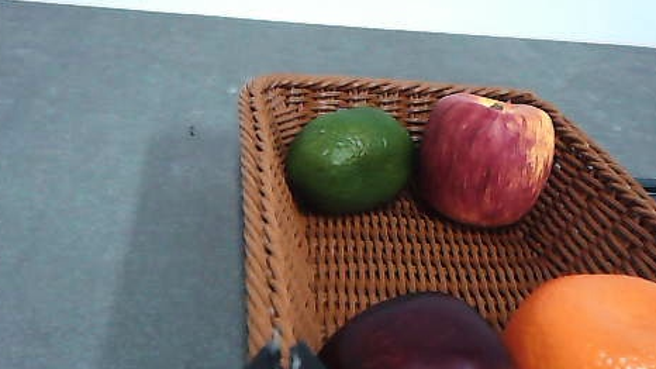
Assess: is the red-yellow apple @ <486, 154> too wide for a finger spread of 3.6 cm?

Yes.

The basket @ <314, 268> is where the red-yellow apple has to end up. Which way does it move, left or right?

Left.

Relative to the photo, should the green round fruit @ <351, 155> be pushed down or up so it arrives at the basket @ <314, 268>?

Down.

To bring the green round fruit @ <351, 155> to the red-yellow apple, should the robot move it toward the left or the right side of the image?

Right.

